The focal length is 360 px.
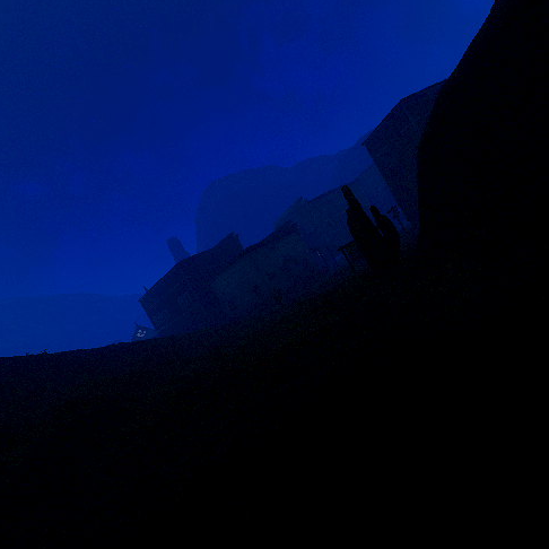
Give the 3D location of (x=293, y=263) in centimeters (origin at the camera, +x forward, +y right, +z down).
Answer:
(4709, 241, -138)

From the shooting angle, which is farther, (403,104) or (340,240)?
(340,240)

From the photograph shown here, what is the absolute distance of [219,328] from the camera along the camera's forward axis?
3448 centimetres

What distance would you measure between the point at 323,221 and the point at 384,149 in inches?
928

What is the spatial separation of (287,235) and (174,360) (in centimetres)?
2648

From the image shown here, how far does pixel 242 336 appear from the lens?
27.6 meters

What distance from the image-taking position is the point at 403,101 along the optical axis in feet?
110

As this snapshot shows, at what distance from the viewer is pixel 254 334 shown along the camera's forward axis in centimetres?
2374

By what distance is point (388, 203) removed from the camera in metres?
77.2

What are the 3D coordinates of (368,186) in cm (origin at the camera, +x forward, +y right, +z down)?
(7902, 2068, -1919)

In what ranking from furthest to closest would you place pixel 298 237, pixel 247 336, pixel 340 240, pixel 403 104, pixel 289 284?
pixel 340 240 → pixel 298 237 → pixel 289 284 → pixel 403 104 → pixel 247 336

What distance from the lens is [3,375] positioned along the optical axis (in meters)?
23.7

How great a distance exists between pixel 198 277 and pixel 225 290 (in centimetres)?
525

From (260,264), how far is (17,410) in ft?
90.2

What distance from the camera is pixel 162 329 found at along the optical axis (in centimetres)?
5982

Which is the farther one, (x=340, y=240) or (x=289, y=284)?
(x=340, y=240)

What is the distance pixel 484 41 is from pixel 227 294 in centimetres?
4057

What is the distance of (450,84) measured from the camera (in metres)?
13.1

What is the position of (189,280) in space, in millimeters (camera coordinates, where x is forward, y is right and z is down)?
(50200, -11797, 882)

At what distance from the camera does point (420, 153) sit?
47.0 feet

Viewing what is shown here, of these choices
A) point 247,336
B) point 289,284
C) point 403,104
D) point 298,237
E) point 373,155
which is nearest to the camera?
point 247,336

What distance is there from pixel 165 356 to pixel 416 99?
3200 cm
